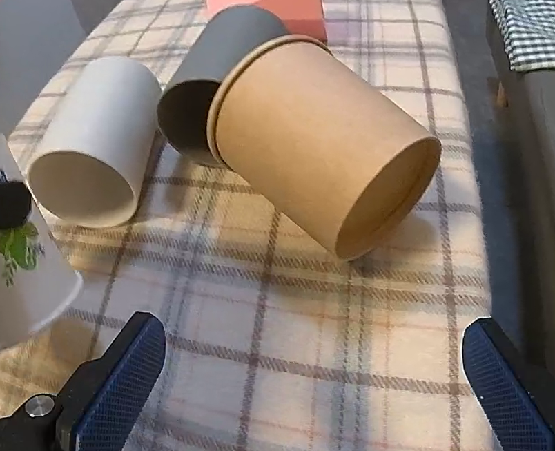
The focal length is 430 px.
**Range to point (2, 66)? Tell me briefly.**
Point (2, 66) sits about 111.3 cm away.

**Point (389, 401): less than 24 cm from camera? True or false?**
true

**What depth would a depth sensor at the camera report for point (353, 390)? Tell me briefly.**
It's about 18.0 cm away.

